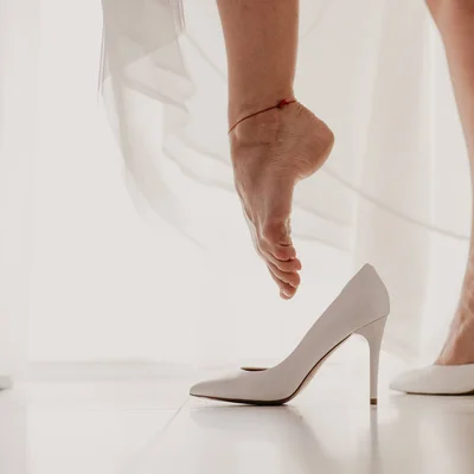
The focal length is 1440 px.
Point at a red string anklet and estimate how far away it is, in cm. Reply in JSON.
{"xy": [261, 111], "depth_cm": 156.1}
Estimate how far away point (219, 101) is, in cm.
200.4
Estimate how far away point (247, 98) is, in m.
1.568
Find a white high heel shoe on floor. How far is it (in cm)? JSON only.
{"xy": [315, 348], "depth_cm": 156.1}
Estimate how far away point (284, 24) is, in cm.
157.7
